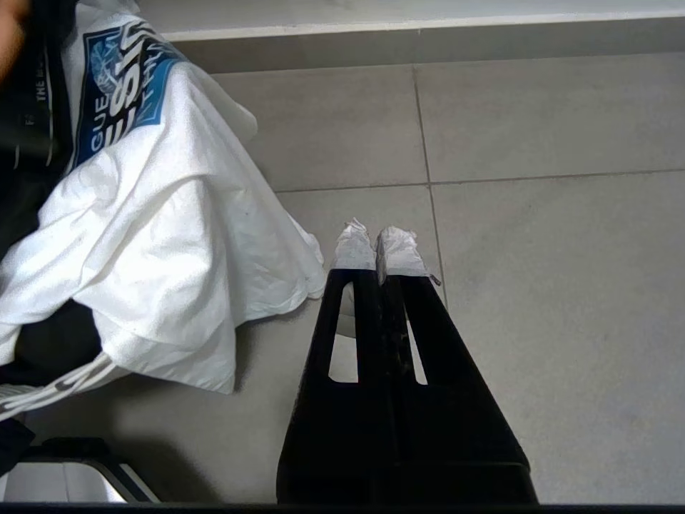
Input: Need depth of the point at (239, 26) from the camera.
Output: 70.6 cm
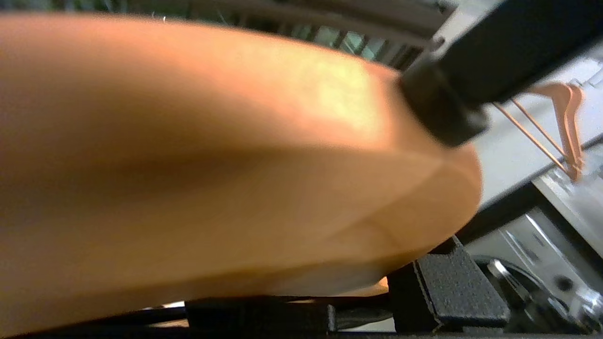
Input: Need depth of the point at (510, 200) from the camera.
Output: 125.3 cm
